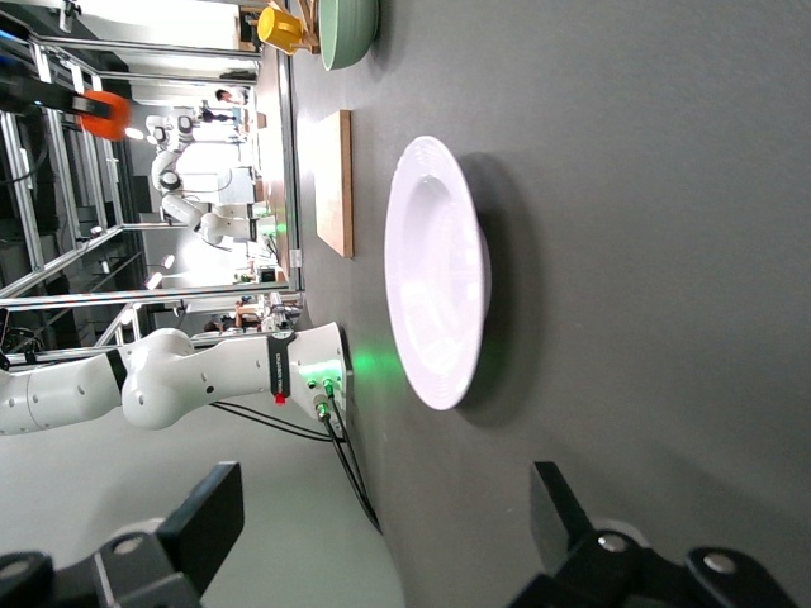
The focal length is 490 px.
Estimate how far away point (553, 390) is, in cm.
29.8
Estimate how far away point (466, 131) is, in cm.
38.2
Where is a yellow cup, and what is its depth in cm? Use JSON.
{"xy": [280, 28], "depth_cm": 98.3}
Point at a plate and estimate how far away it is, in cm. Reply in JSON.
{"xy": [437, 262], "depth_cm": 43.1}
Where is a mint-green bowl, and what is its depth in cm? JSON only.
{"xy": [347, 22], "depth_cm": 55.4}
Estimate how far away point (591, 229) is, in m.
0.254
